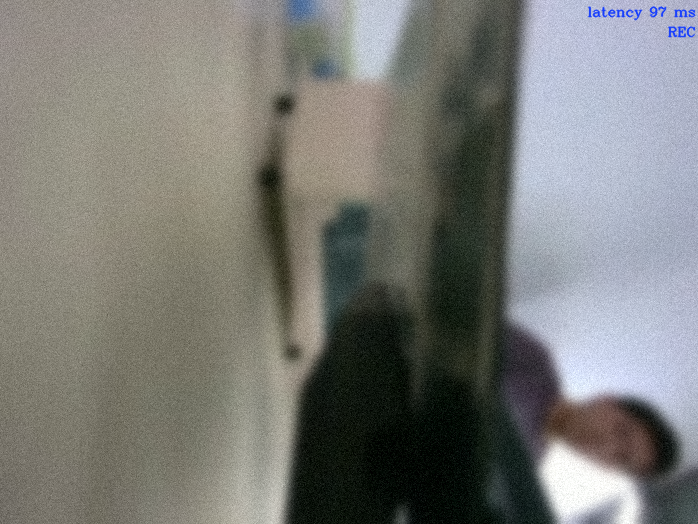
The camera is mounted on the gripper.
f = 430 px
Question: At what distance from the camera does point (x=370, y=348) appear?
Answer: 0.065 m

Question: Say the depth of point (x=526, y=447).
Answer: 0.064 m

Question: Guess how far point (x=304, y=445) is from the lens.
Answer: 0.058 m

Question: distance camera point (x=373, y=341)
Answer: 0.067 m

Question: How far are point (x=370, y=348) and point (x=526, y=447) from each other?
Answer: 0.028 m

